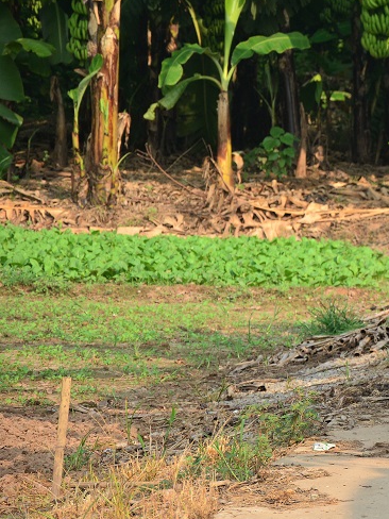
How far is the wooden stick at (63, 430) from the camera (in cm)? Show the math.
Endpoints: (66, 377), (56, 498)
Actual size: about 39.2 cm
Apparent size = sqrt((66 - 56)^2 + (498 - 377)^2) = 121 px
Focal length: about 2610 px
Distance from the camera = focal length * actual size / apparent size = 2610 * 39.2 / 121 = 845.6 cm
